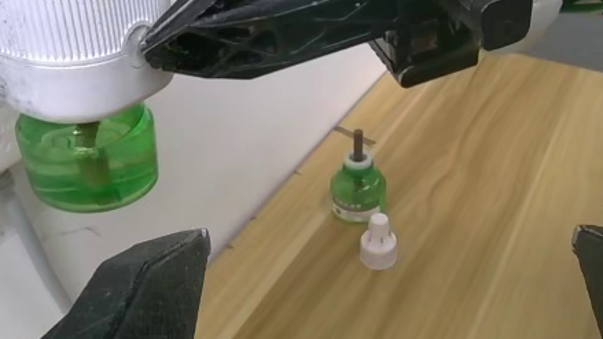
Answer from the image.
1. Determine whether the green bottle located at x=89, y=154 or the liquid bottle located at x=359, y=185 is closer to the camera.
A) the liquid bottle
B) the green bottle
B
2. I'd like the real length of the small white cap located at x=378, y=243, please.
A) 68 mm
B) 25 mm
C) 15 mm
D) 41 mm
D
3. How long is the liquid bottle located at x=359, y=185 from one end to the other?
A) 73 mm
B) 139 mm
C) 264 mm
A
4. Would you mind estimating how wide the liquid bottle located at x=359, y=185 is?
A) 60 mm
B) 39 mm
B
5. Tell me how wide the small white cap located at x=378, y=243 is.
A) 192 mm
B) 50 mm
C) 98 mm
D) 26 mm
D
